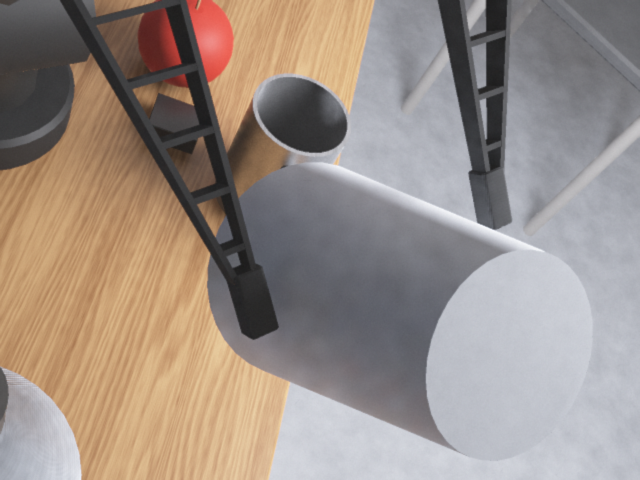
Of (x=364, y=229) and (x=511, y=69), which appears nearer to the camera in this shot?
(x=364, y=229)

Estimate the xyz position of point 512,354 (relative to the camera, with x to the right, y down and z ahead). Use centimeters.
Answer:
(5.1, 3.0, 22.5)

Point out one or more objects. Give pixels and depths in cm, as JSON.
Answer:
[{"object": "block", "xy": [173, 119], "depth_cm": 67.3}]

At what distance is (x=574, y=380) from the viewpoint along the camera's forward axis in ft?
0.783

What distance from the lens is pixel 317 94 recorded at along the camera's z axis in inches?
25.02

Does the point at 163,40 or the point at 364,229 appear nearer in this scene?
the point at 364,229

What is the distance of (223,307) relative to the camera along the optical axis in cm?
29.6

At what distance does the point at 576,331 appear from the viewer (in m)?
0.236

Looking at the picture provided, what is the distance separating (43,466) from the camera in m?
0.269

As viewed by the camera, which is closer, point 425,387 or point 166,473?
point 425,387

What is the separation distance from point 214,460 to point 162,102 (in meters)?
0.287

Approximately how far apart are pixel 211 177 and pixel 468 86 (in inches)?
16.97

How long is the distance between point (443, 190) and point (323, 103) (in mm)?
1203

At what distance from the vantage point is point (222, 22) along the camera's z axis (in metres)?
0.681

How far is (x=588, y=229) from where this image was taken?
1914 millimetres

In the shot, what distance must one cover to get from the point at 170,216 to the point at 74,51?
0.144 meters

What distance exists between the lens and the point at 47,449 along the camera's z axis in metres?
0.275

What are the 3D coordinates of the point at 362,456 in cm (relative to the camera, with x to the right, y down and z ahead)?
(7.1, 36.3, 142.2)
